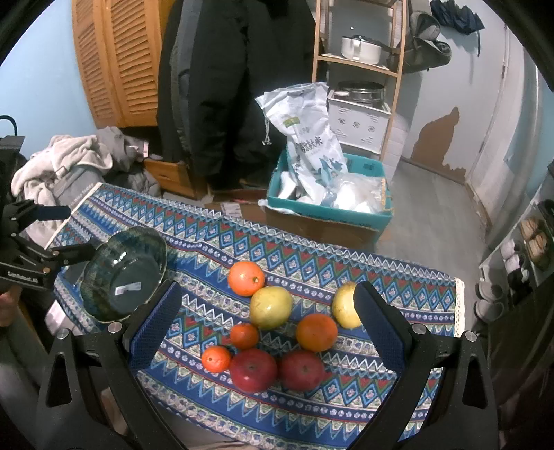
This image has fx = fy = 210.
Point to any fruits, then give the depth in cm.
column 274, row 322, 30 cm

